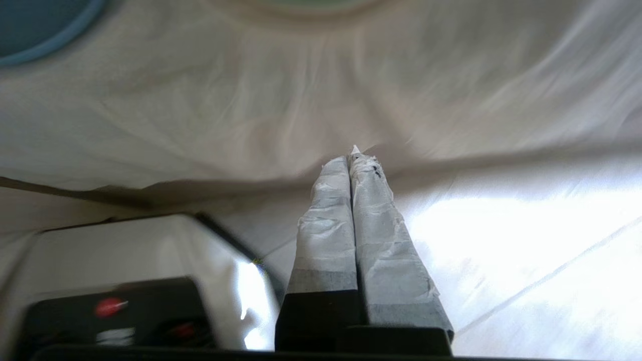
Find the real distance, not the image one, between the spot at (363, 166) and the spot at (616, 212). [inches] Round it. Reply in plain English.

The spot at (363, 166) and the spot at (616, 212) are 32 in apart.

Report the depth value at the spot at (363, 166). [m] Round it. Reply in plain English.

The camera sees the spot at (363, 166) at a depth of 0.12 m.

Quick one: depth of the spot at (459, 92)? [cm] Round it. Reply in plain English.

From the viewpoint of this photo, the spot at (459, 92) is 27 cm away.

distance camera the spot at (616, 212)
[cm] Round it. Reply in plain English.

The camera is separated from the spot at (616, 212) by 67 cm.

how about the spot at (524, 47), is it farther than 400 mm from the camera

Nope.

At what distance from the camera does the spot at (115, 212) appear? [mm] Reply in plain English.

The estimated depth of the spot at (115, 212) from the camera is 565 mm.

